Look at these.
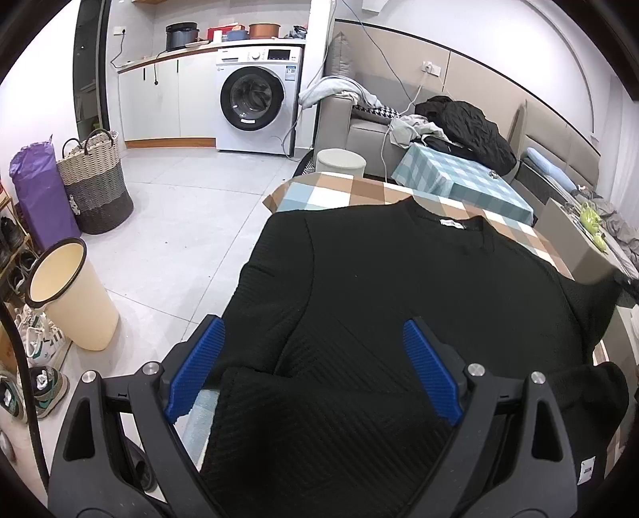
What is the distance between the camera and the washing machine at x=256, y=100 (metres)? 1.72 m
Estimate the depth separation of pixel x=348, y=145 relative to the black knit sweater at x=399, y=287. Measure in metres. 1.31 m
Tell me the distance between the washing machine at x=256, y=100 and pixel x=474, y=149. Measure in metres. 1.84 m
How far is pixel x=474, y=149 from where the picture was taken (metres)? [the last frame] 1.55 m
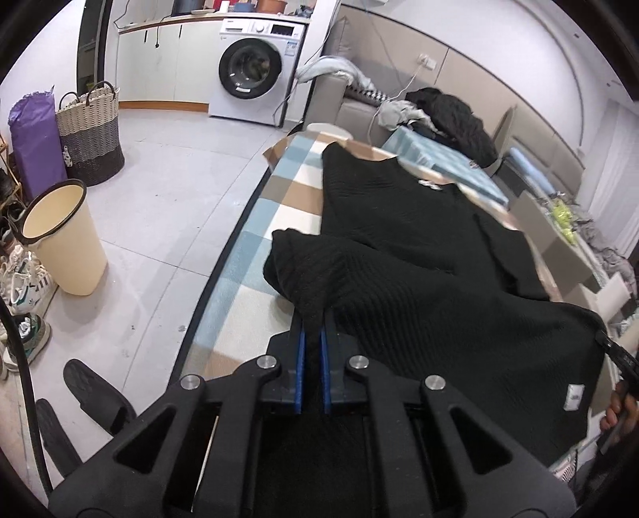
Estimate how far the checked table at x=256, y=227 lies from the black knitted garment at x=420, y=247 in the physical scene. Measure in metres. 0.20 m
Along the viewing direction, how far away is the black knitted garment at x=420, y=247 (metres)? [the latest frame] 0.28 m
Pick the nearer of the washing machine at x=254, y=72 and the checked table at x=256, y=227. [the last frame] the checked table
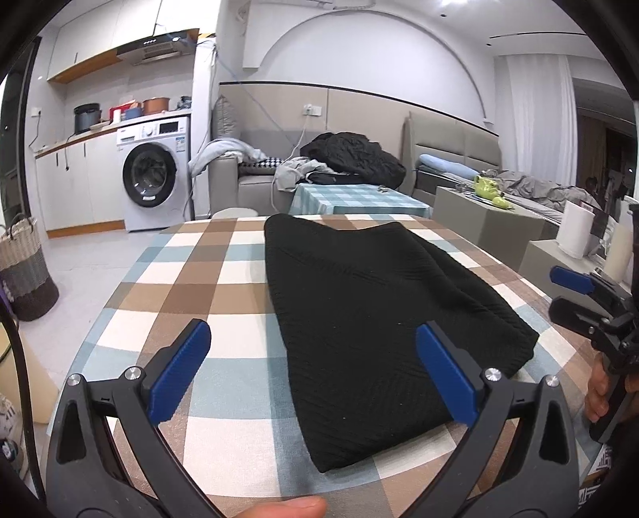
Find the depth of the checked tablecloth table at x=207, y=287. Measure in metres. 0.30 m
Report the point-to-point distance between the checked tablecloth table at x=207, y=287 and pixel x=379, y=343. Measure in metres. 0.22 m
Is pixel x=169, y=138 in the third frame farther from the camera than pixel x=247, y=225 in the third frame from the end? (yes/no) yes
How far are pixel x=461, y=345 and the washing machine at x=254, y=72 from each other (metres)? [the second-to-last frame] 2.11 m
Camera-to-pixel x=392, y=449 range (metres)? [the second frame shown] 0.04 m
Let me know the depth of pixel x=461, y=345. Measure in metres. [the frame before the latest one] 0.17 m
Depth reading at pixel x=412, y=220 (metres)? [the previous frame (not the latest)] 0.33 m
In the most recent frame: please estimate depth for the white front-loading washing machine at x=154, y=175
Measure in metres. 1.67 m
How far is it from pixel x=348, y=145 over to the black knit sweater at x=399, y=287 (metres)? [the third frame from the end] 1.56 m
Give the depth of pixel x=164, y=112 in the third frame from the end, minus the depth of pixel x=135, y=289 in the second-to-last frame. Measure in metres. 1.14 m
